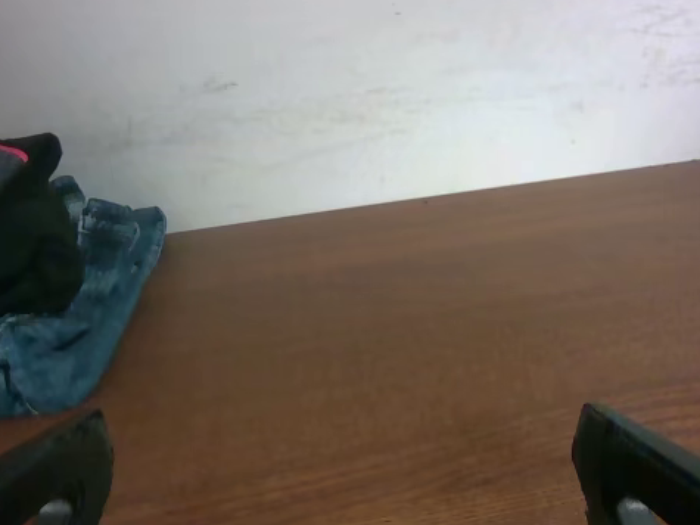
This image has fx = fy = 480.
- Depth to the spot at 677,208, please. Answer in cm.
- Estimated at 56.7 centimeters.
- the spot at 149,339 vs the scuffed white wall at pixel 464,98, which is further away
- The more distant is the scuffed white wall at pixel 464,98.
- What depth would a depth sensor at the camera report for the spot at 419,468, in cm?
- Roughly 29.1 centimeters.
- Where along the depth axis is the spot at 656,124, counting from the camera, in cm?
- Around 65.7 centimeters.
